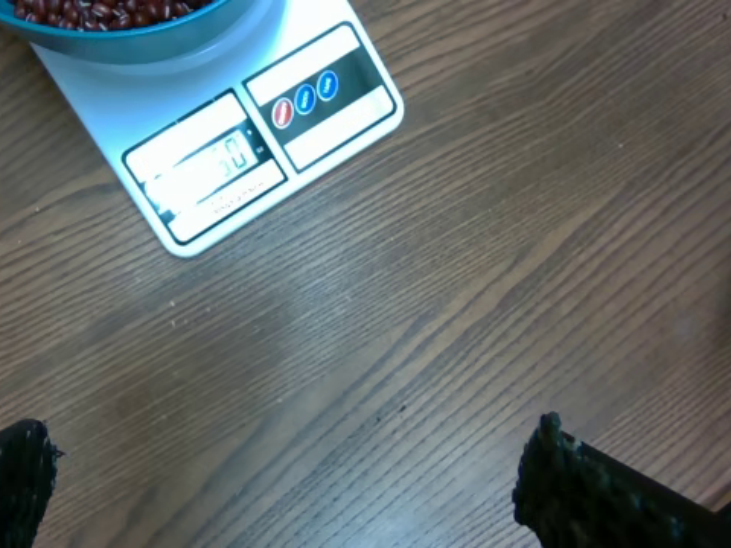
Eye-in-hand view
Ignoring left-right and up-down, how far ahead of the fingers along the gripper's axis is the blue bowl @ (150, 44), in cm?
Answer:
15.0 centimeters
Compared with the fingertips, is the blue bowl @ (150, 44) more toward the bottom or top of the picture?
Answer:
top
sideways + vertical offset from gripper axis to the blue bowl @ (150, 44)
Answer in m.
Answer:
left by 0.059 meters, up by 0.068 meters
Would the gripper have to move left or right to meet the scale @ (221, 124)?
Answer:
left
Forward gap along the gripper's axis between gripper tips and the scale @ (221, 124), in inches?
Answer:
7.6 inches
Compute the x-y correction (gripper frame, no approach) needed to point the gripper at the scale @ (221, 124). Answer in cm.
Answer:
left by 3.8 centimeters, up by 3.0 centimeters
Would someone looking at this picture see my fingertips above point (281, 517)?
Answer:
yes
